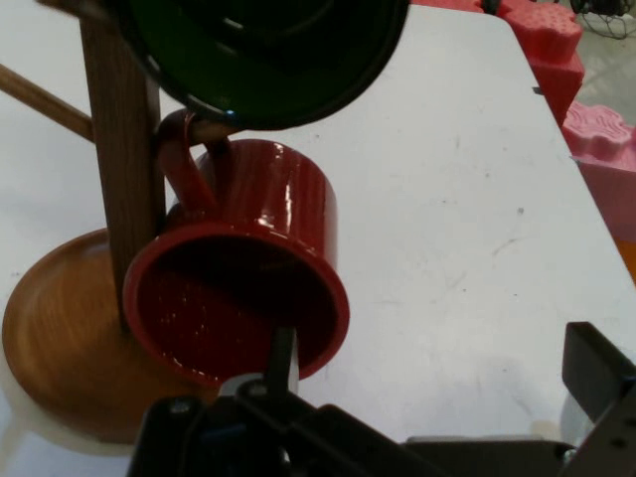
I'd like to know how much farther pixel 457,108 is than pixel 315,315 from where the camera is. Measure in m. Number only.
0.30
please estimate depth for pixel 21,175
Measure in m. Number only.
0.45
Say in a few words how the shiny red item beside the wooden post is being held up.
Hanging by its handle
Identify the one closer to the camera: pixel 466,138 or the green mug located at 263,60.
green mug located at 263,60
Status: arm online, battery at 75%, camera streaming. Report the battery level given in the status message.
75%
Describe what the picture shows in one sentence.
A red mug and a green piece of drinkware are on a wooden stand on a white table, with dark gripper parts at the bottom of the view.
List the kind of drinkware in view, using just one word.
Mugs
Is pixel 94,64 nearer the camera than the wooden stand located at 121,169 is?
yep
